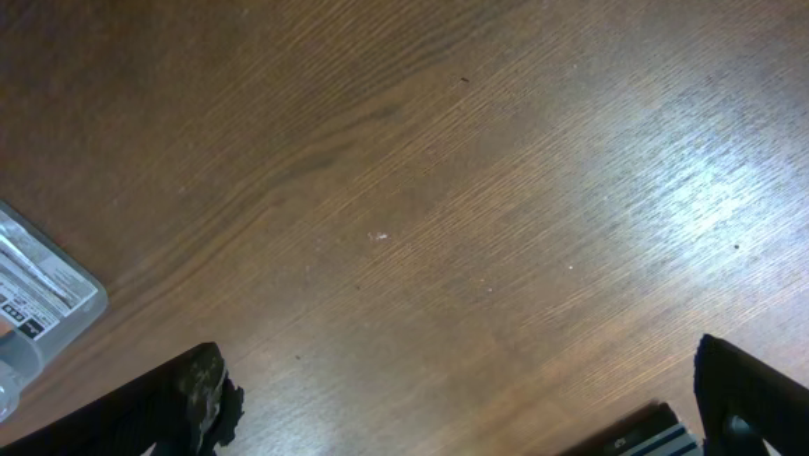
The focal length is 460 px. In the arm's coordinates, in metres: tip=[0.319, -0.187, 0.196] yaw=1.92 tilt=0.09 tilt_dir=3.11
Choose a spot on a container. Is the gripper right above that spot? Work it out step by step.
Container: at (53, 301)
Where the gripper would land: (433, 149)
Error right in the image ≈ -0.236 m
Error up in the image ≈ -0.087 m
Image right, in the arm's axes = (cos(yaw), sin(yaw)) = (cos(1.92), sin(1.92)) = (-0.342, 0.940)
Image up, in the arm's axes = (-sin(yaw), cos(yaw)) = (-0.940, -0.342)
Move = error right · image right + error up · image up = -0.236 · (-0.342, 0.940) + (-0.087) · (-0.940, -0.342) = (0.162, -0.192) m
Target = tip + move = (0.319, -0.187) + (0.162, -0.192) = (0.481, -0.379) m
Distance to move = √(0.162² + (-0.192)²) = 0.251 m
Lined up (within 0.02 m)? 0.251 ≥ 0.02, so no
